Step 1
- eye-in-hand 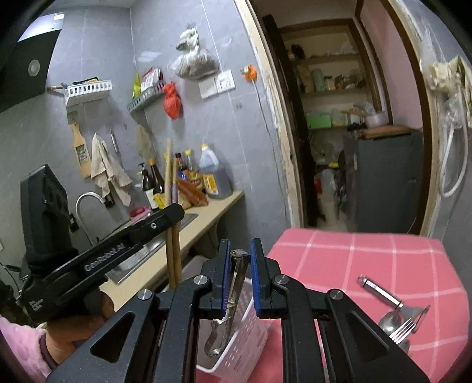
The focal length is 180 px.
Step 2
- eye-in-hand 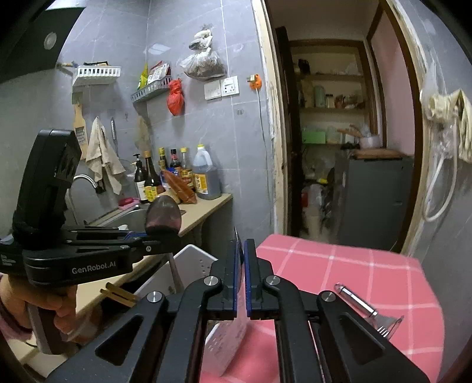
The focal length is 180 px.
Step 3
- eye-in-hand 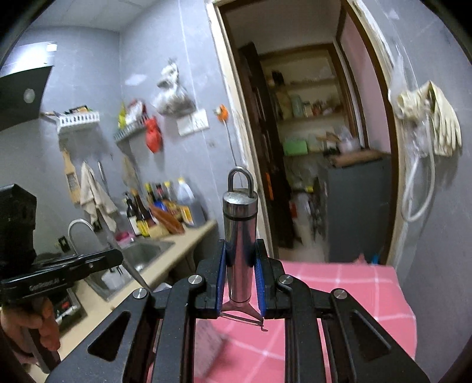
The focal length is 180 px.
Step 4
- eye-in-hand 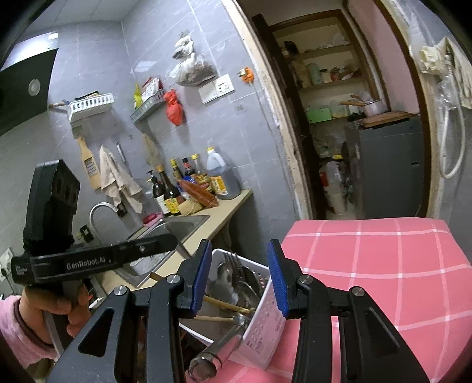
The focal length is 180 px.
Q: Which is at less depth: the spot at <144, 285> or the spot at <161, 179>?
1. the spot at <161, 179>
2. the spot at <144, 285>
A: 2
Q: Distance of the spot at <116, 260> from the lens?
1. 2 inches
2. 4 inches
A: 2
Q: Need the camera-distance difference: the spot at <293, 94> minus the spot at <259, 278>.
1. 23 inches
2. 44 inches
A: 2
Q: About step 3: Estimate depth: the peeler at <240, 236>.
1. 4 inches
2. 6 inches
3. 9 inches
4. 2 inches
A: 1
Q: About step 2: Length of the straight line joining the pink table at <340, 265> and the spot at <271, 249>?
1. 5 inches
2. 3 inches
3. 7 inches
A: 3
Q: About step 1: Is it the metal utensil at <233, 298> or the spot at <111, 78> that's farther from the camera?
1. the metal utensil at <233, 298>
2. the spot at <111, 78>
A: 2
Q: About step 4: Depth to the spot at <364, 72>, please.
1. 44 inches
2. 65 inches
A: 1
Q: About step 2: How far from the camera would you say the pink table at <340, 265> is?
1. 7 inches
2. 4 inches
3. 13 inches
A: 3
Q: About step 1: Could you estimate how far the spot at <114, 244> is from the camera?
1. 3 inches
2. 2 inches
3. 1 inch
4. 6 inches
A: 1
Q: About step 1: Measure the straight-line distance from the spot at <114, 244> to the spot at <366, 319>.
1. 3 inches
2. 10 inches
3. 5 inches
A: 3
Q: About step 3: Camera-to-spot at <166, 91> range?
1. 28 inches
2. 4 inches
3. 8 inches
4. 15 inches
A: 1
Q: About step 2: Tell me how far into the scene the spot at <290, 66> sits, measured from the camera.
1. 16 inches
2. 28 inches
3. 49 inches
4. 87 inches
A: 3
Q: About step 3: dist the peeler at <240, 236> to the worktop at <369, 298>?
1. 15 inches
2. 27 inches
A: 1
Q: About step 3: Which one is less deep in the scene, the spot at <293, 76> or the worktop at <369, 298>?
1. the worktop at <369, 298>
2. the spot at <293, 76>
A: 1
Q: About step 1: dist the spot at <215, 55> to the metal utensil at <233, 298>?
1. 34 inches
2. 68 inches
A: 1
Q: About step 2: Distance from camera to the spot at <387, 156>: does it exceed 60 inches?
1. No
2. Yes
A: 1
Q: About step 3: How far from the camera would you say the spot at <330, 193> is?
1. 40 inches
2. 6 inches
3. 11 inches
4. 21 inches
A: 1
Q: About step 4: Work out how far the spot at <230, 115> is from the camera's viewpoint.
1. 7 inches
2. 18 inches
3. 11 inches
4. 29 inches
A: 4
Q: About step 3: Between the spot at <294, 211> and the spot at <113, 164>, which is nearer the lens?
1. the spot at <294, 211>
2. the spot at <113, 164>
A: 2
